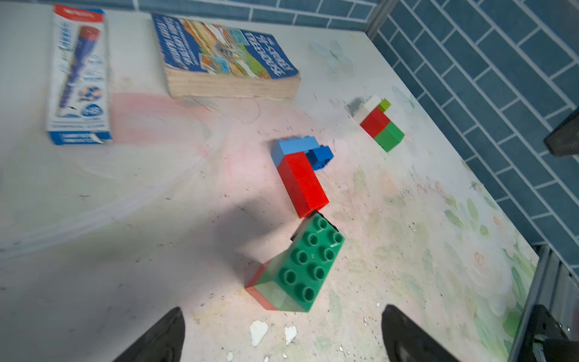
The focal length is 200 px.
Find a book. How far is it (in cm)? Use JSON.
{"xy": [220, 61], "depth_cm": 29.1}
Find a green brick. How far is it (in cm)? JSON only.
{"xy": [390, 136], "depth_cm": 38.4}
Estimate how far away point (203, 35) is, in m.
0.30
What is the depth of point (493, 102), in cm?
50.2
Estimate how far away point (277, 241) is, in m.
0.25
